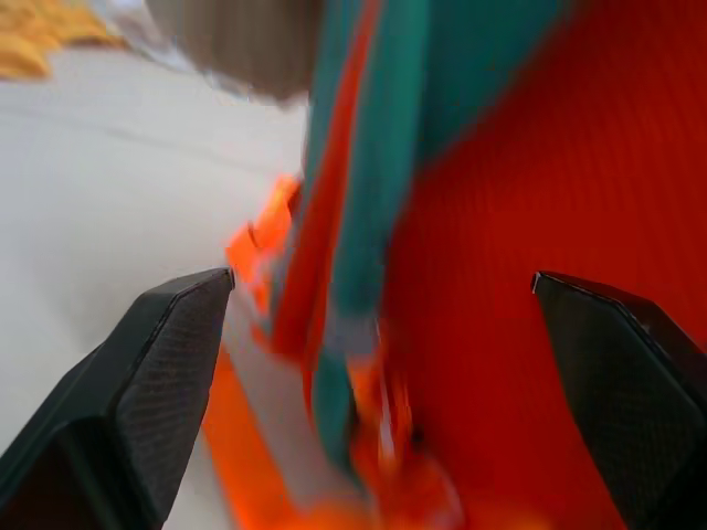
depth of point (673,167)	3.2 in
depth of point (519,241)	3.8 in
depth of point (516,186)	3.8 in
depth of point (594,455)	3.1 in
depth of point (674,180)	3.2 in
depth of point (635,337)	2.6 in
